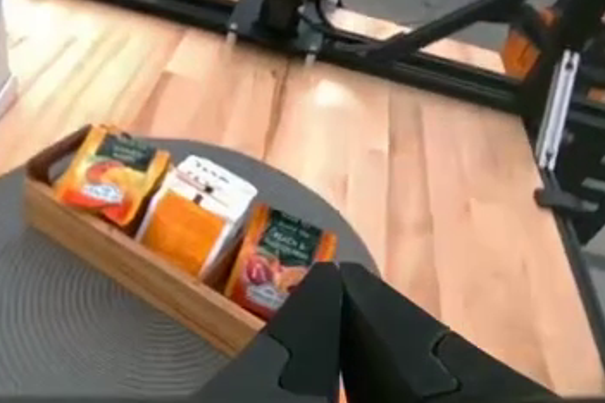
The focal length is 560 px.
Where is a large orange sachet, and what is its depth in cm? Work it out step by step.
Location: (106, 186)
Opposite edges: (75, 158), (150, 193)
Apparent size = √((150 - 75)² + (193 - 158)²) = 83 px
Real size ≈ 6.5 cm
Depth = focal length · real size / apparent size = 560 · 6.5 / 83 = 43.9 cm
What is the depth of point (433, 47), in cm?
84.5
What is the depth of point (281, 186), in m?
0.56
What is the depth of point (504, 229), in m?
0.59
